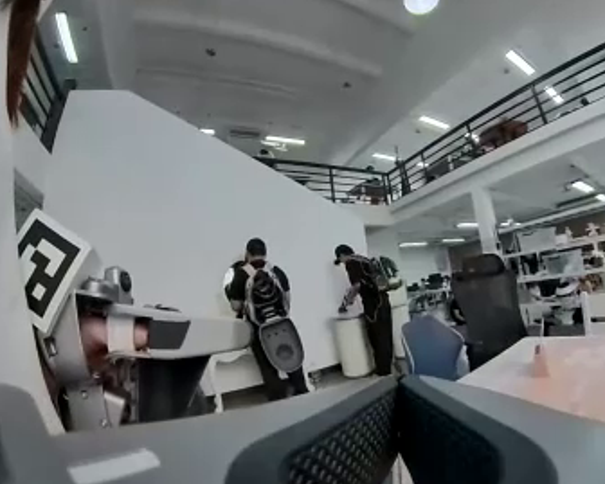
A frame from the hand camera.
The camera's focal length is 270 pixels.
Query: does pixel (211, 310) sit further than 2 metres away from the lens
Reply YES or NO.
Result: YES
Query: For this photo, is pixel (487, 357) or pixel (407, 2) closer to the camera?
Result: pixel (487, 357)
Query: Of pixel (373, 31) and pixel (220, 304), which sits deeper in the scene?
Result: pixel (373, 31)
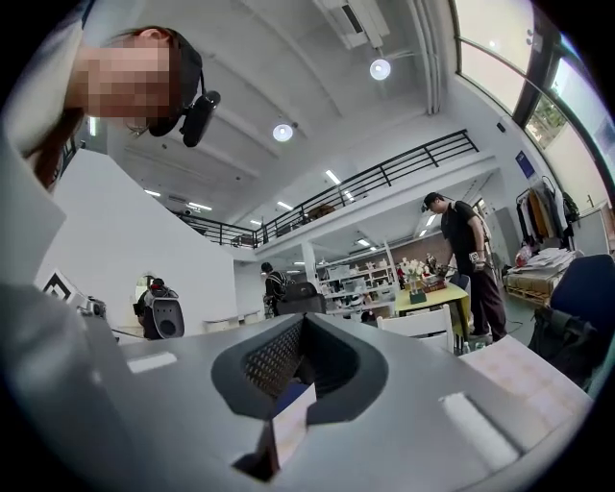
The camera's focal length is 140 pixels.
Query: does pixel (262, 161) sit further than 3.3 metres away from the lens
Reply YES or NO.
Result: YES
Query: For this photo, is pixel (387, 310) or pixel (307, 220) closer to the camera?
Result: pixel (387, 310)
Query: Of pixel (254, 319) and pixel (179, 189), which sits deeper in the scene?
Result: pixel (179, 189)
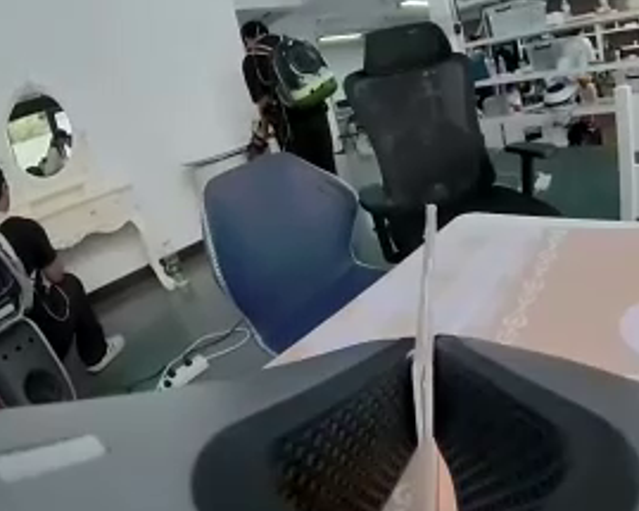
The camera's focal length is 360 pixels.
Query: does pixel (535, 150) sit further than 2.3 metres away from the lens
Reply YES or NO.
Result: NO
Query: For this photo, is pixel (426, 24) or pixel (214, 253) closer to the camera?
Result: pixel (214, 253)
Query: Of pixel (445, 274) and pixel (478, 174), which sits deeper in the scene?
Result: pixel (478, 174)
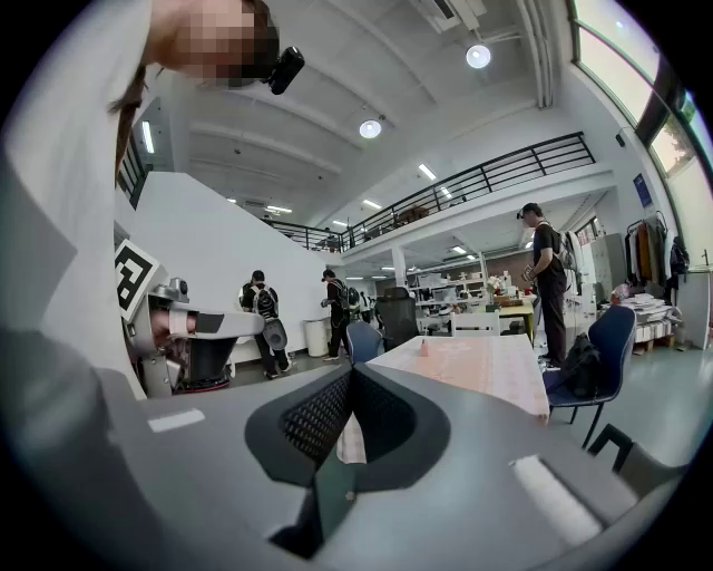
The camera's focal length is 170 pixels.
Query: does pixel (450, 239) sit further than 7.7 metres away from the lens
Reply YES or NO.
Result: NO
Query: For this photo, is pixel (228, 260) or pixel (490, 228) closer to the camera?
Result: pixel (228, 260)
Query: Of pixel (440, 218) and pixel (253, 195), which sits deeper in the scene?
Result: pixel (253, 195)
